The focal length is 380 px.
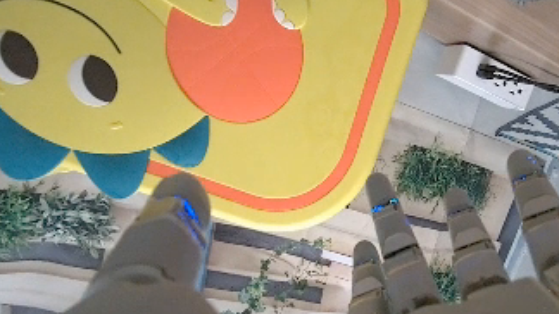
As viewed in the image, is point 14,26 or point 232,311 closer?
point 14,26

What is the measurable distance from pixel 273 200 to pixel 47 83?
218 mm

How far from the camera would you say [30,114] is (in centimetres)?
41.3

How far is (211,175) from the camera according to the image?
0.406 meters

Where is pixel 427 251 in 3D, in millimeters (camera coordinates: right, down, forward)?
(293, 171, 709)

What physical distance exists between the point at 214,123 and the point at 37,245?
1.420 feet

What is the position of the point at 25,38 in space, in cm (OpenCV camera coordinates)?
(-21.1, -9.0, 40.5)

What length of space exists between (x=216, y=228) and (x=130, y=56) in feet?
1.215

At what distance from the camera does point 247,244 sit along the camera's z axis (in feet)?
2.348

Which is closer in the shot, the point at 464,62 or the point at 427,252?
the point at 464,62

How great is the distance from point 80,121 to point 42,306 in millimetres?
424

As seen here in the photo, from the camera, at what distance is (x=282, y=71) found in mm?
383

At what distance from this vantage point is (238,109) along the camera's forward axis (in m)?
0.393

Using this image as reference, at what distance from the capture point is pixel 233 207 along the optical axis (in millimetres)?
407

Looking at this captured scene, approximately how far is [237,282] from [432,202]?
38.7 cm

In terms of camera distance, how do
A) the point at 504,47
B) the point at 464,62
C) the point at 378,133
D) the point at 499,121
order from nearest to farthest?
1. the point at 378,133
2. the point at 504,47
3. the point at 464,62
4. the point at 499,121

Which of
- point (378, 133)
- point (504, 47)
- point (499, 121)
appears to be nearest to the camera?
point (378, 133)

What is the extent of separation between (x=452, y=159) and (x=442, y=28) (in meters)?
0.241

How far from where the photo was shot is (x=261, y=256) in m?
0.719

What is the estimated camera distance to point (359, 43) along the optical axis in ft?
1.218

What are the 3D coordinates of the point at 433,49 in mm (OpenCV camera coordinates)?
(258, -166, 623)

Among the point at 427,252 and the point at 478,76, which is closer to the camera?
the point at 478,76

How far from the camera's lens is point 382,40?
14.49 inches
